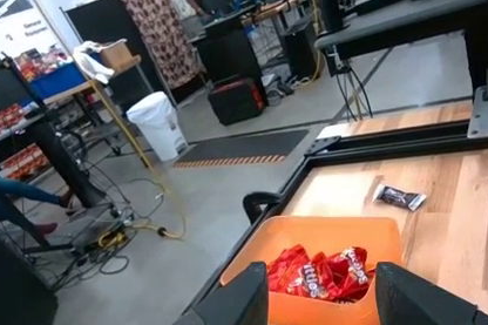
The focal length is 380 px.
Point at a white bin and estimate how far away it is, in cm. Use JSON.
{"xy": [150, 114], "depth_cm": 381.3}
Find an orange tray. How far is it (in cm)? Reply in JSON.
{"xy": [325, 235], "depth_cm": 47.7}
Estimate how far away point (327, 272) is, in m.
0.436
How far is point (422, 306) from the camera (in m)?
0.076
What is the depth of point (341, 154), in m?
0.705
